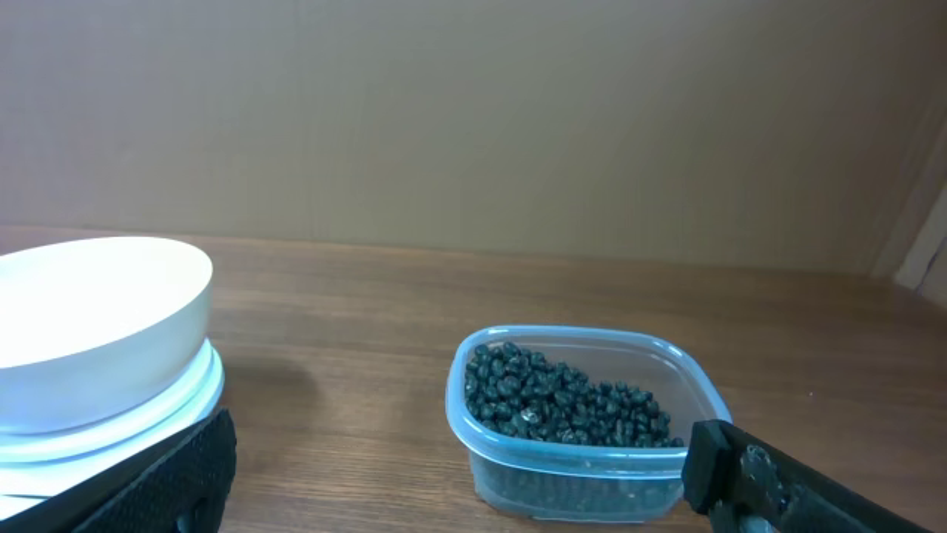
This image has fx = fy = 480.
* **lens-to-white bowl at (x=104, y=296) distance:** 367 millimeters
* **side offset from the gripper to the white bowl at (x=104, y=296):** Left by 284 millimeters
